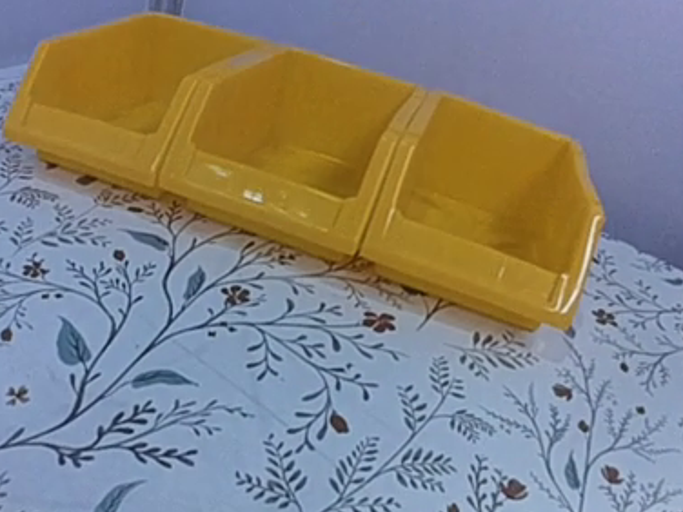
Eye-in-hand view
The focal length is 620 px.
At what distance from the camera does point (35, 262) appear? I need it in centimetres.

Point (35, 262) sits about 29.4 cm away.

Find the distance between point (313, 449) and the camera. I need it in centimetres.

Approximately 24.0 cm.

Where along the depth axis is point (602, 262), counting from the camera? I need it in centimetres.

Approximately 44.7 cm.

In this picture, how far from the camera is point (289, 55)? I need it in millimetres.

Roughly 450 mm.

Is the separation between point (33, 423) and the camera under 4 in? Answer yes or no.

No.

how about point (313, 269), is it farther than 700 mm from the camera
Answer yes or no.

No.

